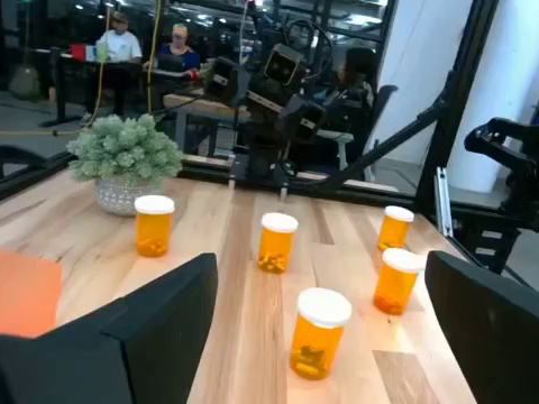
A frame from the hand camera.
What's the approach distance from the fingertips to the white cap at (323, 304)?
0.165 m.
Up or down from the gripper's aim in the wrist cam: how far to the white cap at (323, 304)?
Down 0.129 m.
